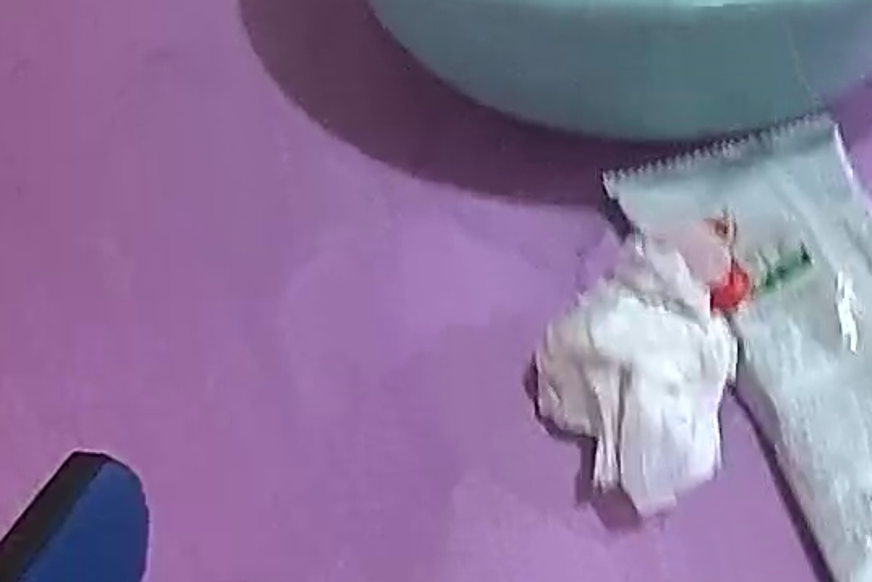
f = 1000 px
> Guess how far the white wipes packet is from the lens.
214mm
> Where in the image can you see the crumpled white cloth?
<632, 375>
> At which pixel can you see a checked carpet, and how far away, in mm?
I'd need a view that shows the checked carpet, and this one doesn't.
